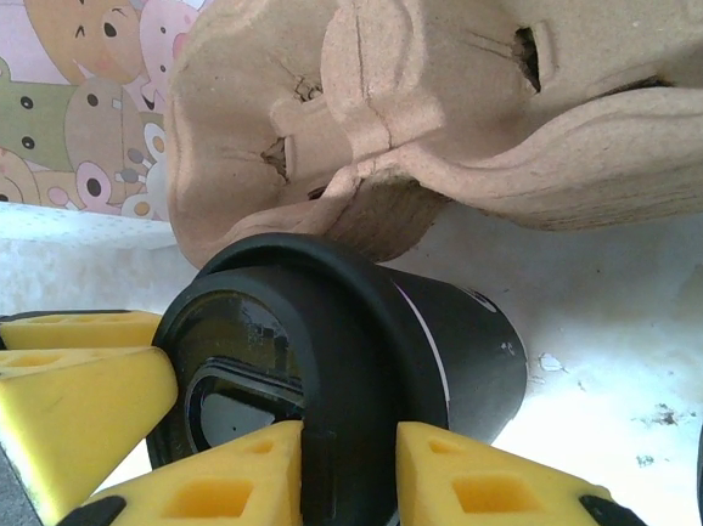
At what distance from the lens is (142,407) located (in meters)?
0.116

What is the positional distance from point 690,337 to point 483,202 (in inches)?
4.03

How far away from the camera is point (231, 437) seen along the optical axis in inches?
4.50

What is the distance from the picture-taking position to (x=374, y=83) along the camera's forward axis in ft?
0.416

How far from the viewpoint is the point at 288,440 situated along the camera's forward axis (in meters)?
0.081

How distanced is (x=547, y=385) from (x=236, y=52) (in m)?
0.177

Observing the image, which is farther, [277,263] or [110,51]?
[110,51]

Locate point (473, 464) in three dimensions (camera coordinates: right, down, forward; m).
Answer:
(0.019, 0.031, 0.073)

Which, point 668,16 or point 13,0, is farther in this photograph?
point 13,0

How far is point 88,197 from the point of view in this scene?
0.227 m

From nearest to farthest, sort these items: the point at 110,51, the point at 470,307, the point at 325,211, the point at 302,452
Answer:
the point at 302,452
the point at 325,211
the point at 470,307
the point at 110,51

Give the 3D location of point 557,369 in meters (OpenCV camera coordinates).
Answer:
(0.079, 0.041, 0.181)

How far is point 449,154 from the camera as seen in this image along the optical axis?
0.115 m

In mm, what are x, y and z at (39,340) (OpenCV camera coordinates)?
(-98, 24, 148)

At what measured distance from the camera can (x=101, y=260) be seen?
0.412 m

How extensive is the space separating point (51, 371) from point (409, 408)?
0.077 meters

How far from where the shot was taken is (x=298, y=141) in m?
0.205

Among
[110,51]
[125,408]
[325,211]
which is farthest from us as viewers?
[110,51]

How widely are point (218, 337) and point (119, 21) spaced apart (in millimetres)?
214

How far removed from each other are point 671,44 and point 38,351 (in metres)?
0.177

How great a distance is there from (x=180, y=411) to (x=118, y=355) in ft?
0.077

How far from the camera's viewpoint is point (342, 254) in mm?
110

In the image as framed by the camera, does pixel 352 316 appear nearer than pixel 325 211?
Yes
